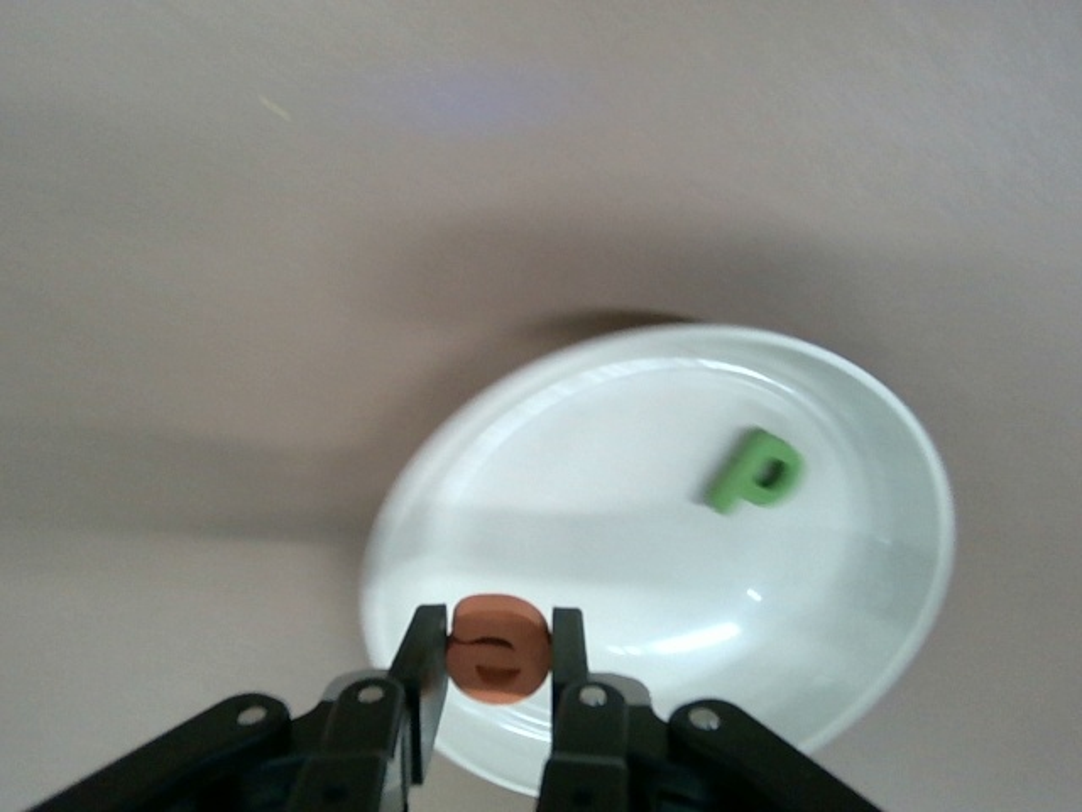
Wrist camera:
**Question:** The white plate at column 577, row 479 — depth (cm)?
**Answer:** 21.9 cm

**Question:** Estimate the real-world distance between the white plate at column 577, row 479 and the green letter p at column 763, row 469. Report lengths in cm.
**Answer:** 6.4 cm

